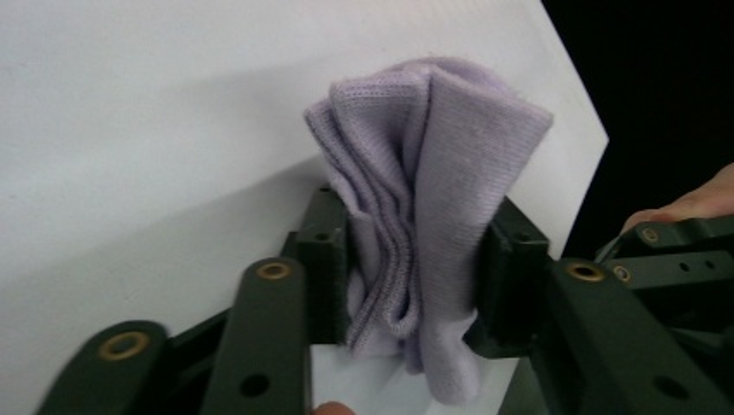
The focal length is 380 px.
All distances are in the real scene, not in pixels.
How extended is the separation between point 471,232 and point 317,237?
33 mm

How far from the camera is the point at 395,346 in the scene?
99 mm

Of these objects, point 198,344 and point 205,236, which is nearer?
point 198,344

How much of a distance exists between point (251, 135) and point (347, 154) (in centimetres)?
3.5

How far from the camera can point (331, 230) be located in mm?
77

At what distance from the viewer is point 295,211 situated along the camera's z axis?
108 mm

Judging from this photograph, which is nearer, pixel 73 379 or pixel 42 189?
pixel 73 379

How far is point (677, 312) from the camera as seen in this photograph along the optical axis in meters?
0.121

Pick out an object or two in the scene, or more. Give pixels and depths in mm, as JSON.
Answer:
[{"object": "folded lilac knit cloth", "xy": [431, 215], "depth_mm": 83}]

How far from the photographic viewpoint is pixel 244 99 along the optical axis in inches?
4.22

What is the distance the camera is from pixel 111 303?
7.4 centimetres

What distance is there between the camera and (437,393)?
95mm

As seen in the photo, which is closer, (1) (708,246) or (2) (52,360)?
(2) (52,360)

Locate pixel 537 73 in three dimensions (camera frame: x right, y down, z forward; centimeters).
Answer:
(13.0, -10.3, 28.5)

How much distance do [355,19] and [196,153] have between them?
3.69 inches

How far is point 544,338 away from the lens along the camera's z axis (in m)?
0.074

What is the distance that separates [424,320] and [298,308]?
0.043 meters

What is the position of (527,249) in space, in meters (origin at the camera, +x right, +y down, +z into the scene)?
(0.031, 0.008, 0.074)
